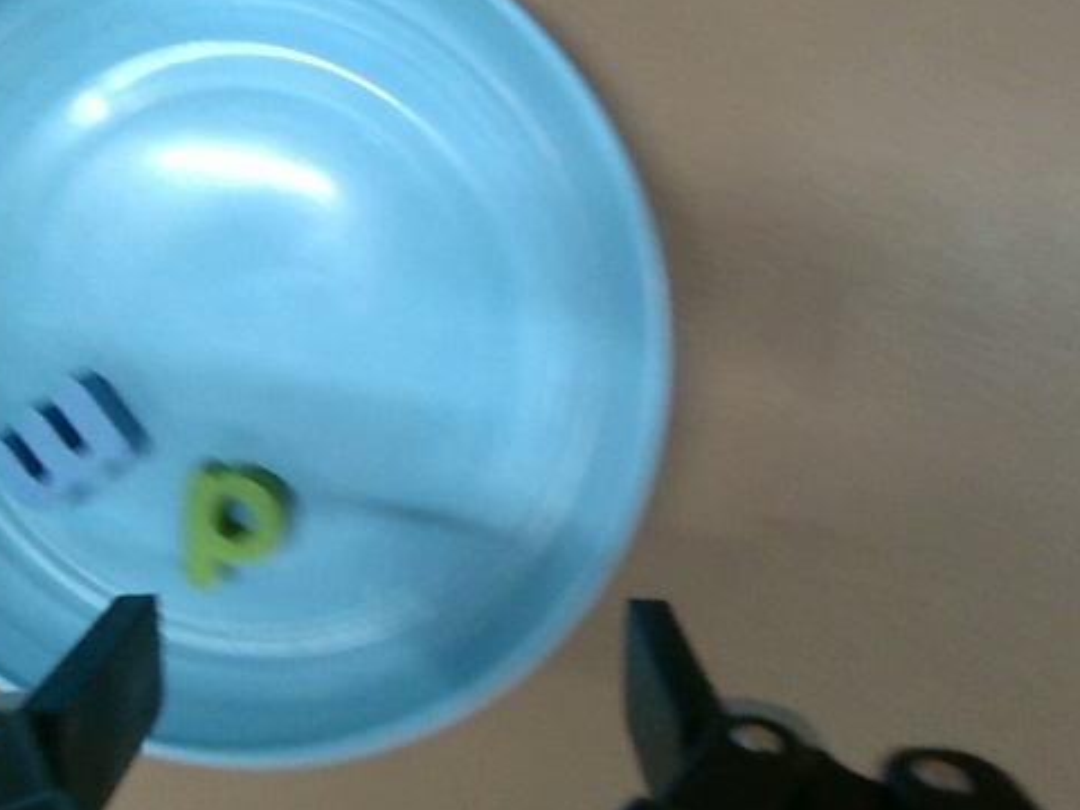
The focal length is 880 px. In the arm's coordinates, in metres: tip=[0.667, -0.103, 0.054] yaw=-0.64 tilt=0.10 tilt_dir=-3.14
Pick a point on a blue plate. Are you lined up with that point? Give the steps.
Blue plate: pixel (205, 140)
Spot straight below the gripper: (419, 552)
Gap right in the picture ≈ -0.048 m
Gap up in the picture ≈ 0.099 m
Picture right, in the arm's axes = (cos(yaw), sin(yaw)) = (cos(-0.64), sin(-0.64)) = (0.802, -0.597)
Picture up, in the arm's axes = (-sin(yaw), cos(yaw)) = (0.597, 0.802)
Move = gap right · picture right + gap up · picture up = -0.048 · (0.802, -0.597) + 0.099 · (0.597, 0.802) = (0.021, 0.108) m
Goal = tip + move = (0.667, -0.103) + (0.021, 0.108) = (0.688, 0.005) m
Length of the move = √(0.021² + 0.108²) = 0.110 m
Lined up (within 0.02 m)? 0.110 ≥ 0.02, so no
